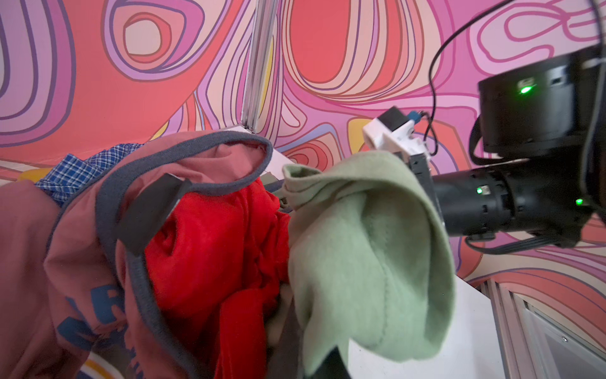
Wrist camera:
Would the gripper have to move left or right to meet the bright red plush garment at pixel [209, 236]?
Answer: left
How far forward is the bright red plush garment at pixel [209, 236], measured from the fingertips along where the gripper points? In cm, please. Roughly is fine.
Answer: 3
